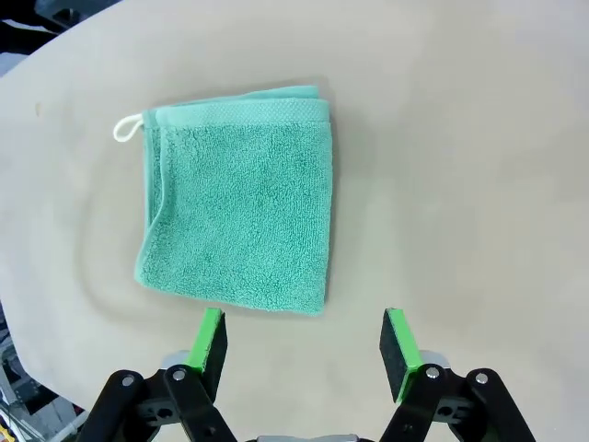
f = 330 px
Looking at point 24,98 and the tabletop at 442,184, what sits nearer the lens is the tabletop at 442,184.
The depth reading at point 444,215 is 24 cm.
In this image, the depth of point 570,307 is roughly 22 cm.
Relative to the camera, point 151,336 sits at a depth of 36 cm.
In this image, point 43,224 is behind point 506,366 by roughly 14 cm.
